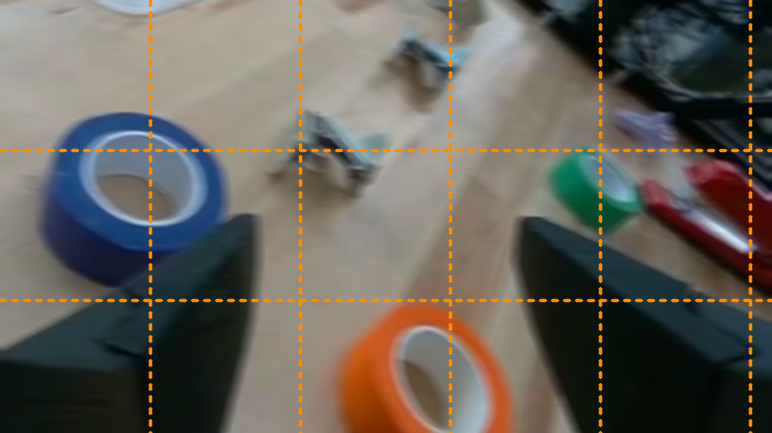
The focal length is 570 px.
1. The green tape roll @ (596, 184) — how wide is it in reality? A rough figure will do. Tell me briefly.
Roughly 6 cm.
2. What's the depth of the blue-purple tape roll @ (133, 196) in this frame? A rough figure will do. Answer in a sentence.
Its depth is about 22 cm.
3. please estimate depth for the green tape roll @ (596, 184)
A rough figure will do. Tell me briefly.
39 cm from the camera.
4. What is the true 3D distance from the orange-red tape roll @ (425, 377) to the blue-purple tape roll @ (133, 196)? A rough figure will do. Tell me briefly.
Just about 14 cm.
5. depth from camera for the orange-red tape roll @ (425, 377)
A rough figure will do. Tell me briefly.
23 cm.
